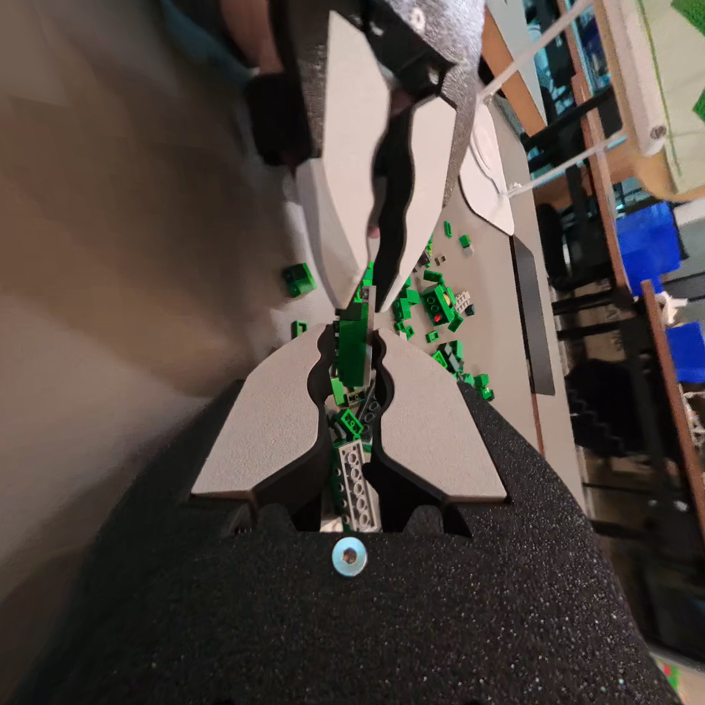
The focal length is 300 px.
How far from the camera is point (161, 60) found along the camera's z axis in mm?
143

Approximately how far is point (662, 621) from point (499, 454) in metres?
4.40

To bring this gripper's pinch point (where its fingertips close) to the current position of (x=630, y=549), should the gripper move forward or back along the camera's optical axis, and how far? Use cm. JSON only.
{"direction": "forward", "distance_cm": 275.6}

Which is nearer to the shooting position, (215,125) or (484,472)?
(484,472)

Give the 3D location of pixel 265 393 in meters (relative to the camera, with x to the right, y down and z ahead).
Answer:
(-0.026, 0.012, 0.089)

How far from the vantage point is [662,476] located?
1.16 m

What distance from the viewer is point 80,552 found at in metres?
0.10

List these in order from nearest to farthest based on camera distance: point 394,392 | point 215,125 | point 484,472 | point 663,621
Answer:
point 484,472
point 394,392
point 215,125
point 663,621

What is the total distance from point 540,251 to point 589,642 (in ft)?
2.19

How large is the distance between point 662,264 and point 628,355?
0.56m

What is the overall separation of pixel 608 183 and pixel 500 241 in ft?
6.32

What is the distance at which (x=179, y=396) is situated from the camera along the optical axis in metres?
0.12

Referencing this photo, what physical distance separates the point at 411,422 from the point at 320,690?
5.3cm

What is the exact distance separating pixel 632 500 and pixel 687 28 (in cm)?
404.9

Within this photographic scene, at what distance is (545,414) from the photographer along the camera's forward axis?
0.43 m

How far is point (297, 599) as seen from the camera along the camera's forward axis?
4.5cm

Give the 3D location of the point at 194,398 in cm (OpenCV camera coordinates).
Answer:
(-6.8, 2.0, 12.7)

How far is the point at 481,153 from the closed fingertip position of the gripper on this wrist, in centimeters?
40.9

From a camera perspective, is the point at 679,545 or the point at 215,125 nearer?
the point at 215,125

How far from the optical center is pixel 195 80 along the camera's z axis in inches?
6.03

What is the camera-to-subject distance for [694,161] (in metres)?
0.30

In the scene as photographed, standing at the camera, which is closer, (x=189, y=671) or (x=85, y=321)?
(x=189, y=671)

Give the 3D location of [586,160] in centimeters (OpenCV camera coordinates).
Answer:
(132.4, -108.9, 167.6)

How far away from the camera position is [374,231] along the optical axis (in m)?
0.16

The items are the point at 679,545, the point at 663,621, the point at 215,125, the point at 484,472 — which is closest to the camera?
the point at 484,472

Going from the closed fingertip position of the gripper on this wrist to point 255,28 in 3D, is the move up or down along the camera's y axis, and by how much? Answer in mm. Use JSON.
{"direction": "up", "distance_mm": 124}

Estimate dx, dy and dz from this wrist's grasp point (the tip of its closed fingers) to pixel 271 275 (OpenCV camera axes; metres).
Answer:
(-0.045, -0.033, 0.020)
